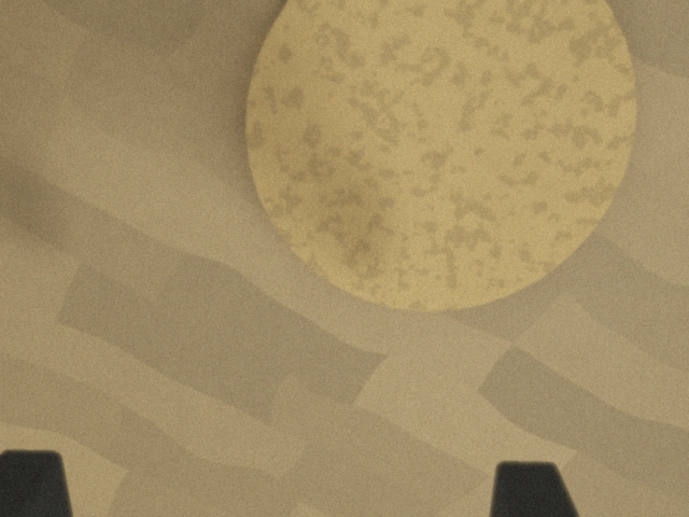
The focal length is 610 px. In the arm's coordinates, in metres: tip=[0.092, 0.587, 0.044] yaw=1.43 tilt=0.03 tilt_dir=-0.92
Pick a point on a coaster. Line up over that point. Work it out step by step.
Coaster: at (439, 140)
Going straight down, the gripper lands at: (316, 294)
Offset right in the picture ≈ 0.029 m
Offset up in the picture ≈ 0.044 m
Picture right, in the arm's axes = (cos(yaw), sin(yaw)) = (cos(1.43), sin(1.43)) = (0.140, 0.990)
Picture up, in the arm's axes = (-sin(yaw), cos(yaw)) = (-0.990, 0.140)
Move = offset right * picture right + offset up * picture up = 0.029 * (0.140, 0.990) + 0.044 * (-0.990, 0.140) = (-0.039, 0.035) m
Goal = tip + move = (0.092, 0.587) + (-0.039, 0.035) = (0.053, 0.622) m
Distance to move = sqrt((-0.039)^2 + 0.035^2) = 0.052 m
Lined up to begin with (within 0.02 m)? 0.052 >= 0.02, so no
